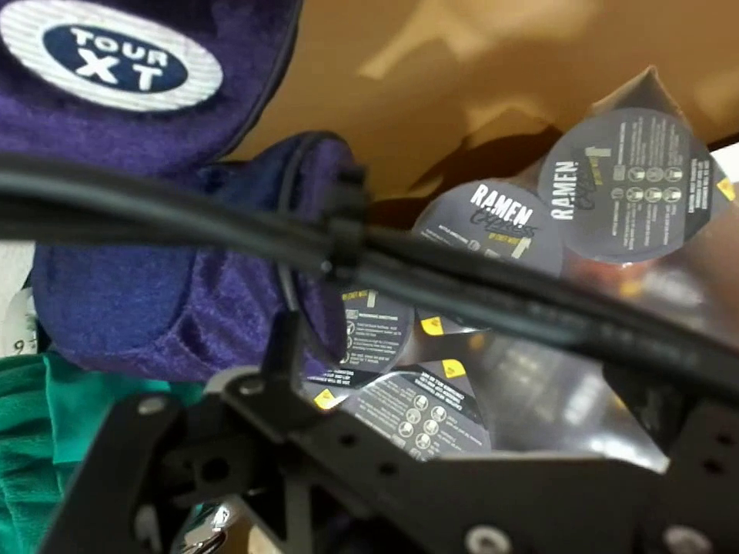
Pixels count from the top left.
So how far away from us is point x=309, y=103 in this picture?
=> About 421 millimetres.
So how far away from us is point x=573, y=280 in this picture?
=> About 350 millimetres.
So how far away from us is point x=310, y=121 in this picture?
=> About 427 millimetres.
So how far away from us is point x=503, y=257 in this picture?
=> About 363 millimetres.
